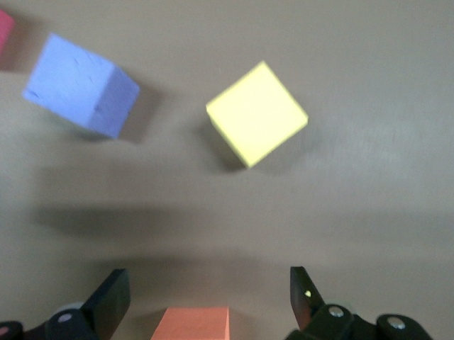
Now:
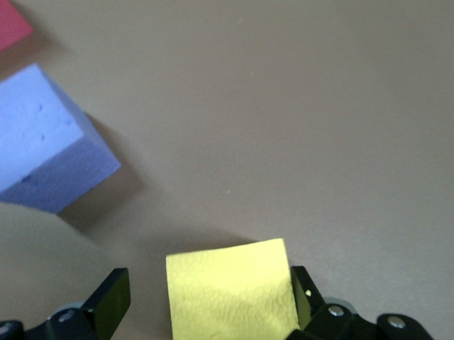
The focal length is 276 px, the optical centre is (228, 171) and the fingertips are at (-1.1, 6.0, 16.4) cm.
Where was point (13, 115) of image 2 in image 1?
[63, 74]
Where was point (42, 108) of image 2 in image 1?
[77, 61]
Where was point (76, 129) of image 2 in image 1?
[108, 64]
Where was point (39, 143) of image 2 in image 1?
[90, 84]
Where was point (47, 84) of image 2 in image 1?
[69, 43]
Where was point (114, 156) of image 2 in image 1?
[133, 81]
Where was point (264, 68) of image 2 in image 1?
out of view
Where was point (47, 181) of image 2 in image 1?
[106, 109]
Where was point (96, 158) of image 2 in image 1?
[125, 84]
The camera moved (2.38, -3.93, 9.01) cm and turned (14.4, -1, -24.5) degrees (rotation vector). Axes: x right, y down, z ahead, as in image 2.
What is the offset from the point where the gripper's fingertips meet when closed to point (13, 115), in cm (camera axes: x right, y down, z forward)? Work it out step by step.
Same point in image 1: (63, 74)
Lens distortion: small
Without the rotation = (63, 74) rotated by (-14.4, 1, 24.5) degrees = (118, 93)
Disparity in x = 118 - 13 = 105 px
Pixels from centre = 118 - 228 = -110 px
Depth = (focal length * move right - pixels from centre * move ahead) / disparity = (276 * 2.38 - (-110) * 9.01) / 105 = (656.88 - (-991.1)) / 105 = 1647.98 / 105 = 15.7 cm
Right of the camera ~ -12.5 cm
Down from the camera ~ -3.2 cm
Offset = (right, down, depth) - fingertips = (-12.5, -3.2, 15.7) - (-1.1, 6.0, 16.4) = (-11.4, -9.2, -0.7) cm
Between the fingers? no
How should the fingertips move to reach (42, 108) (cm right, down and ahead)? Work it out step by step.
Same point in image 1: (77, 61)
Lens distortion: small
Without the rotation = (77, 61) rotated by (-14.4, 1, 24.5) degrees = (135, 89)
Disparity in x = 135 - 42 = 93 px
Pixels from centre = 135 - 228 = -93 px
Depth = (focal length * move right - pixels from centre * move ahead) / disparity = (276 * 2.38 - (-93) * 9.01) / 93 = (656.88 - (-837.93)) / 93 = 1494.81 / 93 = 16.1 cm
Right of the camera ~ -11.0 cm
Down from the camera ~ -3.7 cm
Offset = (right, down, depth) - fingertips = (-11.0, -3.7, 16.1) - (-1.1, 6.0, 16.4) = (-9.9, -9.7, -0.3) cm
Between the fingers? no
